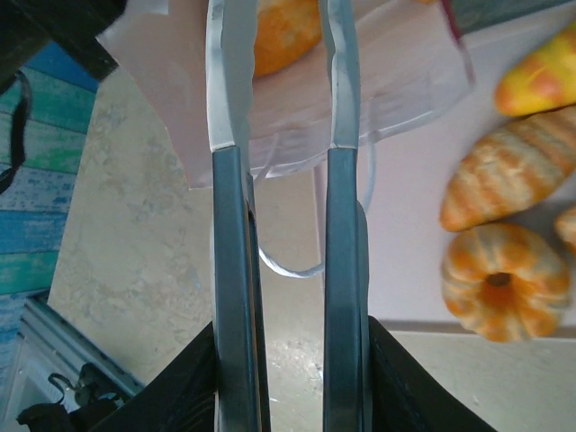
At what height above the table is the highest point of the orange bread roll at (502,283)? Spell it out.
Two inches
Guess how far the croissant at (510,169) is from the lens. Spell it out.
Eleven inches
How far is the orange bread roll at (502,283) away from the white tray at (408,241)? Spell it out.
Four inches
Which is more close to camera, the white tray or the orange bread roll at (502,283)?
The orange bread roll
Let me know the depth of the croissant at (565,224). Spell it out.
Ten inches
